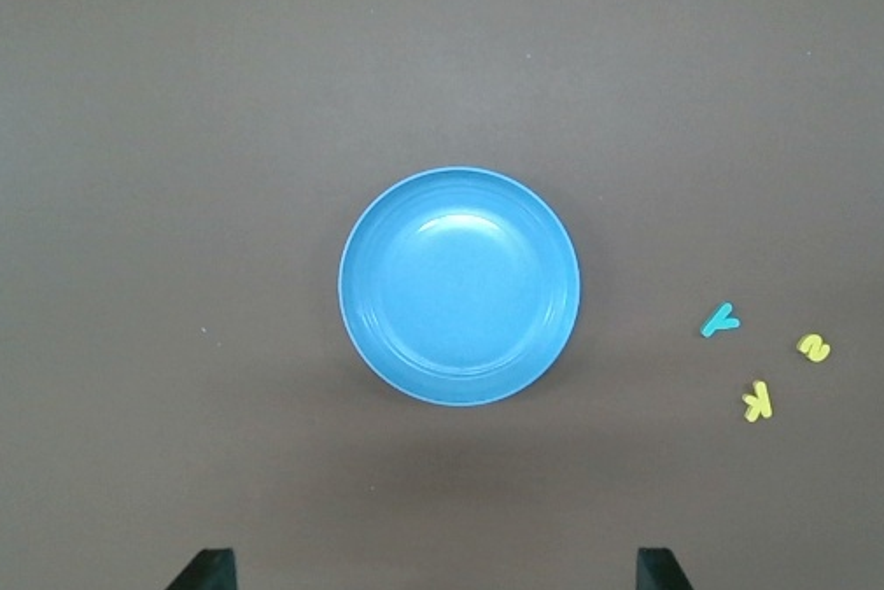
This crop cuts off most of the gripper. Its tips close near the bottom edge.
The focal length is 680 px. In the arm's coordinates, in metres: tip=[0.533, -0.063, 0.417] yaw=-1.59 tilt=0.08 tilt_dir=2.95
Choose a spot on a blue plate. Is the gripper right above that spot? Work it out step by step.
Blue plate: at (459, 286)
Where the gripper would land: (476, 296)
Offset right in the image ≈ -0.014 m
Offset up in the image ≈ 0.008 m
Image right, in the arm's axes = (cos(yaw), sin(yaw)) = (cos(-1.59), sin(-1.59)) = (-0.019, -1.000)
Image up, in the arm's axes = (-sin(yaw), cos(yaw)) = (1.000, -0.019)
Move = offset right × image right + offset up × image up = -0.014 × (-0.019, -1.000) + 0.008 × (1.000, -0.019) = (0.008, 0.014) m
Goal = tip + move = (0.533, -0.063) + (0.008, 0.014) = (0.541, -0.049) m
Length of the move = √(0.008² + 0.014²) = 0.016 m
Lined up (within 0.02 m)? 0.016 < 0.02, so yes
